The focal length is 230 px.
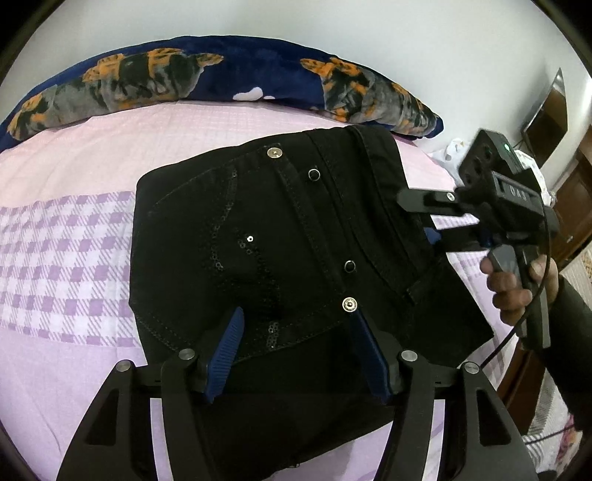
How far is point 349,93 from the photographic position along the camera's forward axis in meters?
0.355

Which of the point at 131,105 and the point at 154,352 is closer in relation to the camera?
the point at 154,352

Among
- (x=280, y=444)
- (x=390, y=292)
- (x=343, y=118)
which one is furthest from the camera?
(x=343, y=118)

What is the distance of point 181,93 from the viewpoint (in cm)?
26.4

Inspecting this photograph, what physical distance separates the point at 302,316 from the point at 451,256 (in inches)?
10.36

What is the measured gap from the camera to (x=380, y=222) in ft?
0.496

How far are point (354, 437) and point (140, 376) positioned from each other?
5.01 inches

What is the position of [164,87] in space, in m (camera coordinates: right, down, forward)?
(-0.205, -0.251, 0.240)

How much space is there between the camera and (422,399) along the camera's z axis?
51 mm

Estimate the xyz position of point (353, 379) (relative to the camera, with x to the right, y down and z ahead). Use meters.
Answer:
(0.035, 0.079, 0.120)

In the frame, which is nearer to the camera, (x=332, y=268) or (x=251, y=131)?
(x=332, y=268)

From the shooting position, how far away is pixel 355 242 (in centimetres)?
14.3

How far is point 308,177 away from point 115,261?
0.509ft

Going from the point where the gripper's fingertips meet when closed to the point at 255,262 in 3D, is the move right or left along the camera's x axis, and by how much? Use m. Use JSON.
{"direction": "left", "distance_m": 0.023}

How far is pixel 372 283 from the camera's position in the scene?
0.140 meters

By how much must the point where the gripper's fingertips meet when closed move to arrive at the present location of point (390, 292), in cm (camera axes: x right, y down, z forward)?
(6.3, -0.6, 1.0)

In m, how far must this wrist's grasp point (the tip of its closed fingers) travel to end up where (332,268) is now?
0.032

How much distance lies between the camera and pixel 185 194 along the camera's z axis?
0.444 feet

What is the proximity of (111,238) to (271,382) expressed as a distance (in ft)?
0.524

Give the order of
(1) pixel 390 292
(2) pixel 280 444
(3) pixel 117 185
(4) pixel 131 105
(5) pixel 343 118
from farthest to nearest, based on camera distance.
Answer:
(5) pixel 343 118, (4) pixel 131 105, (3) pixel 117 185, (1) pixel 390 292, (2) pixel 280 444

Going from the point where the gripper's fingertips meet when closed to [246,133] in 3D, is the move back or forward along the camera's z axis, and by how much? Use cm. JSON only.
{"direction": "forward", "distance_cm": 14.4}

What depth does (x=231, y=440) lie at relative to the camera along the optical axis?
9.1 centimetres

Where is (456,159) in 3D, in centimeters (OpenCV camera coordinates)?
(61.8, -34.9, 67.4)

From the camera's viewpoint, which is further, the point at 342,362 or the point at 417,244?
the point at 417,244

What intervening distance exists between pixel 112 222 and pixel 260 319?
5.88 inches

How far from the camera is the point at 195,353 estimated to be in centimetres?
7.3

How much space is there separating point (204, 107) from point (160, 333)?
13.24 inches
